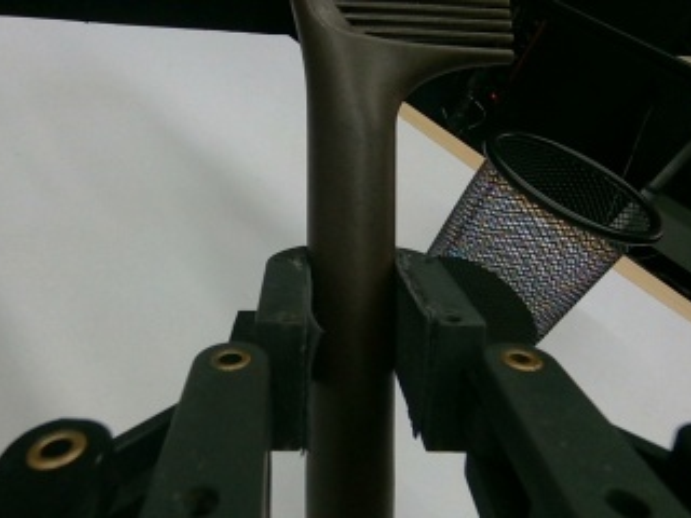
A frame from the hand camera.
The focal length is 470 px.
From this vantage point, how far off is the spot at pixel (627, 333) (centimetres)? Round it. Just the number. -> 34
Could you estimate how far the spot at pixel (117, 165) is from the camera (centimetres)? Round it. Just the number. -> 28
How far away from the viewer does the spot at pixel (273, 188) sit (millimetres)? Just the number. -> 318
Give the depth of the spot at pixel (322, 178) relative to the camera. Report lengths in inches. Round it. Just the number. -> 3
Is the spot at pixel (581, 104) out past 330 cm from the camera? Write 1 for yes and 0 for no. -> 0
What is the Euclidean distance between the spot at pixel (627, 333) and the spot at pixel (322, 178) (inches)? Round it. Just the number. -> 13
